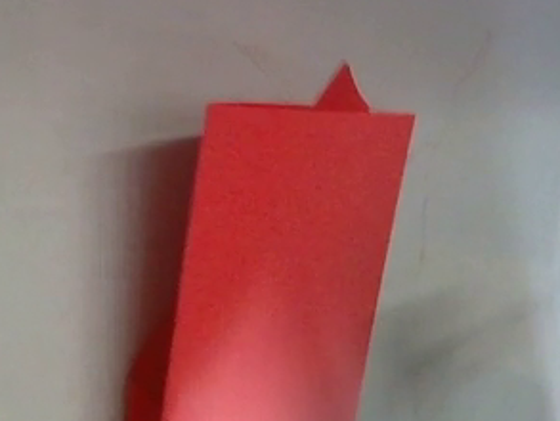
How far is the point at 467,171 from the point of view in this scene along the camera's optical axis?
25.9 centimetres

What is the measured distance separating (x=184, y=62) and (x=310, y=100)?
44 mm

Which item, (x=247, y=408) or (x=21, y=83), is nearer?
(x=21, y=83)

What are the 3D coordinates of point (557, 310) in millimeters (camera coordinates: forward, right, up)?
(361, 129, -47)

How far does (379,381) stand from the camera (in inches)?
9.37

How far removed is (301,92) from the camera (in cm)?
18.3

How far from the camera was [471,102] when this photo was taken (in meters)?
0.253

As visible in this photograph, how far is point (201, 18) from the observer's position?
6.03 inches

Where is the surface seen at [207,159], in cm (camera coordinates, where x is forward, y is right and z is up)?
(13.8, -1.4, 0.9)

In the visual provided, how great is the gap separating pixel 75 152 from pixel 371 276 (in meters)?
0.094

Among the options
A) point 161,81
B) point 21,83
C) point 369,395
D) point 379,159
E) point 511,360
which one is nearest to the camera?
point 21,83

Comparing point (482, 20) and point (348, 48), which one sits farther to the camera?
point (482, 20)

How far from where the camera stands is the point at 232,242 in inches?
5.89

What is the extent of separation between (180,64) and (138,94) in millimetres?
12

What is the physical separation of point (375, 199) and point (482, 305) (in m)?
0.116

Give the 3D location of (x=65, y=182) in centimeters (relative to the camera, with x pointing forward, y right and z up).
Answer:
(13.4, -3.9, 0.5)

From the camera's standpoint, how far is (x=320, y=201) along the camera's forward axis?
172 mm

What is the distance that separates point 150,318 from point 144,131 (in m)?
0.039

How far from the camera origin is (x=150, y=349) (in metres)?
0.158

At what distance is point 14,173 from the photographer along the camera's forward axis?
125mm

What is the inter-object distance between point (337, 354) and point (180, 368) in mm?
59

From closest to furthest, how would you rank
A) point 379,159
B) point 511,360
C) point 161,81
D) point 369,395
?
point 161,81 → point 379,159 → point 369,395 → point 511,360
